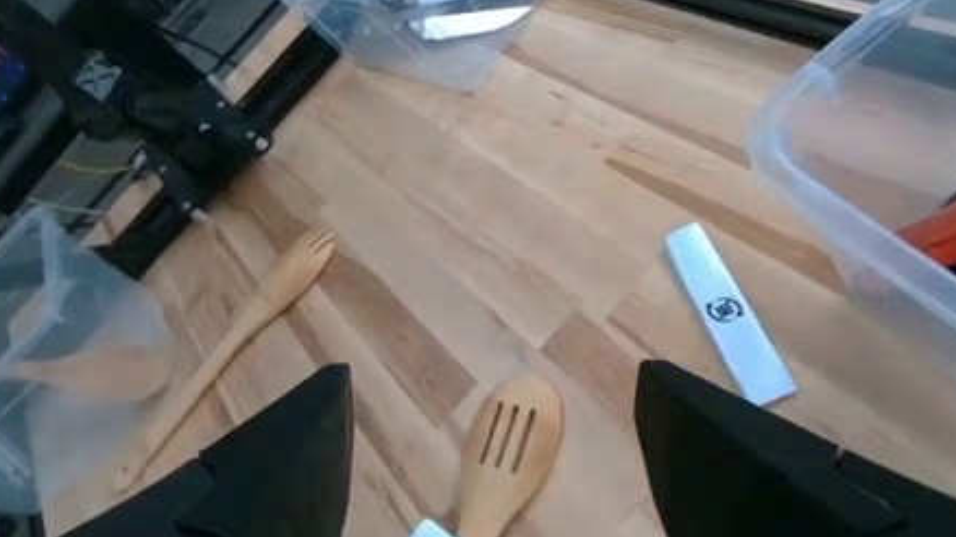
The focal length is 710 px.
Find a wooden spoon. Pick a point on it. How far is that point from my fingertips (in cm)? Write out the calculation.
Where the fingertips would meet: at (507, 385), depth ≈ 10.9 cm
Wooden spoon: at (297, 269), depth ≈ 65.1 cm
Forward = object depth − fingertip depth = 65.1 − 10.9 = 54.2 cm
Right of the fingertips ≈ -14.0 cm
Down from the fingertips ≈ -1.4 cm
Total distance = √(forward² + right² + down²) = √(54.2² + (-14.0)² + (-1.4)²) = 56.0 cm
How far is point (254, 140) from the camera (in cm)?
78.3
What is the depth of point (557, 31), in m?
0.62
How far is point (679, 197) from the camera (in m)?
0.47
